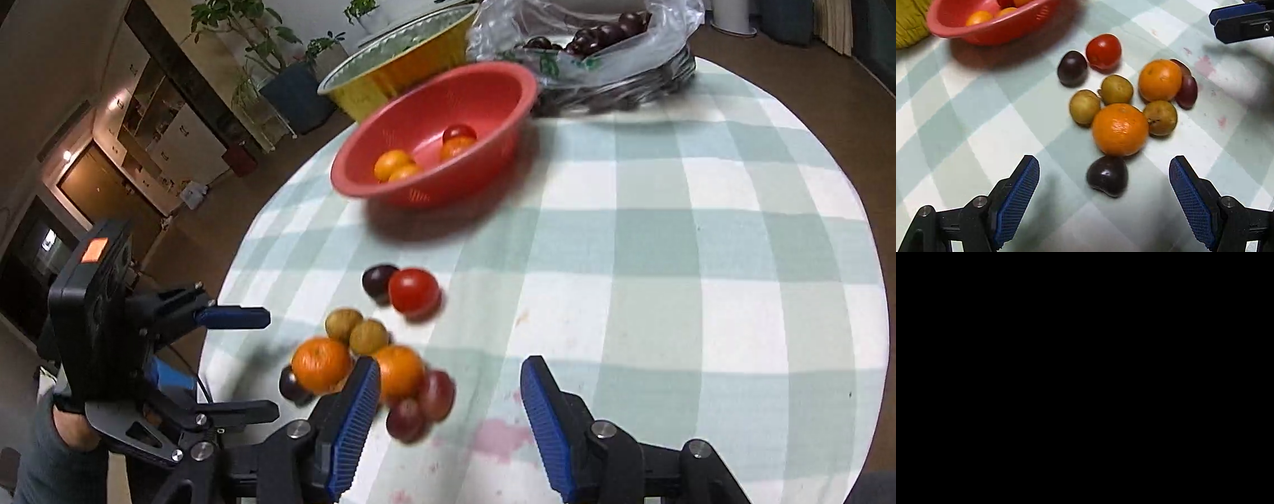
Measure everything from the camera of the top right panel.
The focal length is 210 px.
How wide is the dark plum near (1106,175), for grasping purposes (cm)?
Around 3 centimeters.

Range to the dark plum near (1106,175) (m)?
Around 0.13 meters.

